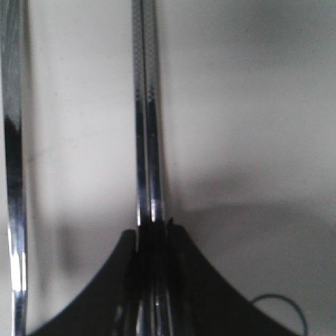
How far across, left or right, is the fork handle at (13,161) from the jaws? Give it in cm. left by 5.5 centimeters
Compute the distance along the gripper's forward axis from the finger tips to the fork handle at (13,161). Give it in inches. 1.0 inches
